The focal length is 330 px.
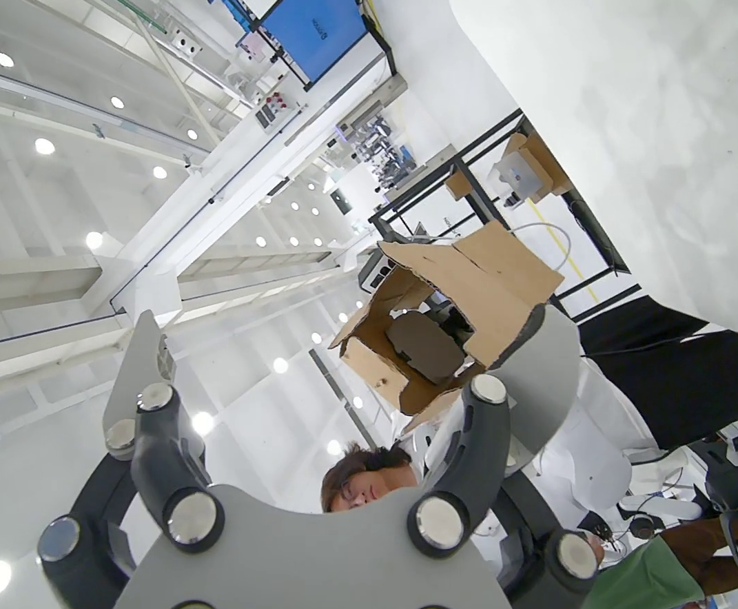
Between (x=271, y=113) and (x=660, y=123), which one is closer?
(x=660, y=123)

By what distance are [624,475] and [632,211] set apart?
0.473m

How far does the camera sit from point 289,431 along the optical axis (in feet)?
15.403

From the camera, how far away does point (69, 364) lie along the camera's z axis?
346.1 centimetres

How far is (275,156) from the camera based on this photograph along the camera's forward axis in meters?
3.847

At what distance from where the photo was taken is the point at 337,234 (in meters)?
6.950

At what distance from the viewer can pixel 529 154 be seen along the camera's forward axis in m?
1.359

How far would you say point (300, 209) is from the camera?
6883 mm

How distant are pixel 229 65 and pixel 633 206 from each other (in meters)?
6.187

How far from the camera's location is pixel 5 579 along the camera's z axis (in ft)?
7.744

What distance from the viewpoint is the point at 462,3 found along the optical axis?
0.476m

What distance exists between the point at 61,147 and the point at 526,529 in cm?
591.5

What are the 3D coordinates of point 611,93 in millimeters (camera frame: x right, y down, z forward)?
(251, -218, 339)

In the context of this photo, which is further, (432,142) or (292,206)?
(292,206)

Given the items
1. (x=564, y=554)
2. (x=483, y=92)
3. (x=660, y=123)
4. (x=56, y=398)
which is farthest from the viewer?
(x=56, y=398)

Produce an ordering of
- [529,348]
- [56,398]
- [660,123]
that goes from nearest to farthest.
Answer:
[529,348]
[660,123]
[56,398]

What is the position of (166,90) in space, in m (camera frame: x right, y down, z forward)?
(-3.425, -3.611, 4.971)

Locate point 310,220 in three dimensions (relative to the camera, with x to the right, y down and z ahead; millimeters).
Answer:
(-1340, -1794, 6932)

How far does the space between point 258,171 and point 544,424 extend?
435.3cm

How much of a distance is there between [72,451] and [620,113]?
4.829m

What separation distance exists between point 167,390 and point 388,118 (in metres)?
5.754

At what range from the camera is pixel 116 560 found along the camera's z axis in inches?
2.46

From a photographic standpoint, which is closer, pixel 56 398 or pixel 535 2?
pixel 535 2
